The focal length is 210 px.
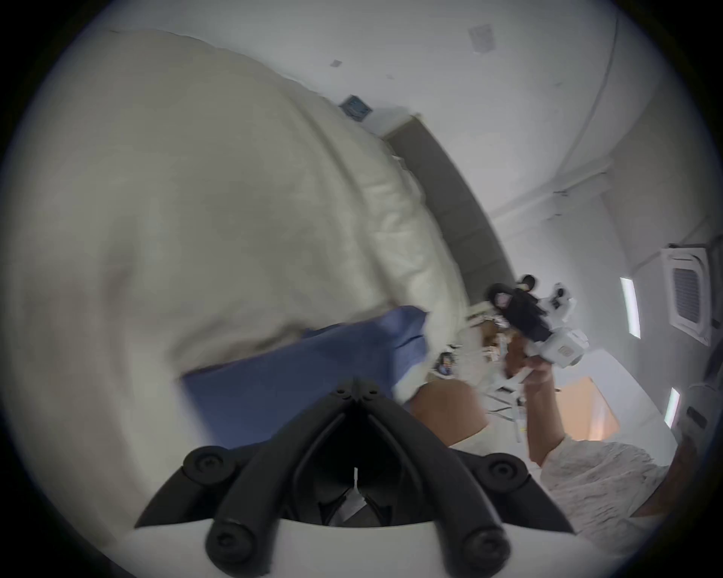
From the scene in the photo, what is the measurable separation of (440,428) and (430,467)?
410 millimetres

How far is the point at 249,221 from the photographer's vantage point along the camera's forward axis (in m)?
0.24

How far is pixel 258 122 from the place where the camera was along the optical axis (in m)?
0.31

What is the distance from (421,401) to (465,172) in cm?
255.2

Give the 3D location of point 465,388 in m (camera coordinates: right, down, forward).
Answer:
(0.225, 0.215, 0.400)

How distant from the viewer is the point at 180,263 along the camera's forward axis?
154 mm

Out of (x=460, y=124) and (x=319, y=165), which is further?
(x=460, y=124)

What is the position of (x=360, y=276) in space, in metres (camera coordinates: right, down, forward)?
(-0.002, -0.024, 0.386)

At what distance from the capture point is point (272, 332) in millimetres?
213

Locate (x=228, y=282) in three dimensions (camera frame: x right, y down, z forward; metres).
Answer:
(-0.137, -0.007, 0.192)

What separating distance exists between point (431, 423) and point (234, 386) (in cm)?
37.6

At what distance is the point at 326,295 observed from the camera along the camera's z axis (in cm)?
29.9

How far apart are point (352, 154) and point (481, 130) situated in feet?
5.39

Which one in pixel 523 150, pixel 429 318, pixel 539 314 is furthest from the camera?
pixel 523 150

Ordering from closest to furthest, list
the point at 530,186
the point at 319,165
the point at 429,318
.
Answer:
the point at 319,165, the point at 429,318, the point at 530,186

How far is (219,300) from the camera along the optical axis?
0.18 m

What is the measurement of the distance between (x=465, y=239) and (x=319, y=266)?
910 millimetres

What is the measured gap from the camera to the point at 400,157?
42.95 inches

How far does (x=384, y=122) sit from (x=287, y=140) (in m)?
1.10

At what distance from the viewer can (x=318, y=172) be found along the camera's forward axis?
0.41 m

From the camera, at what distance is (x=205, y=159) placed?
0.20 m

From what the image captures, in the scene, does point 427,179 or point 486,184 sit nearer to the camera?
point 427,179

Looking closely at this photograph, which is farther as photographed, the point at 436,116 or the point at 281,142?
the point at 436,116
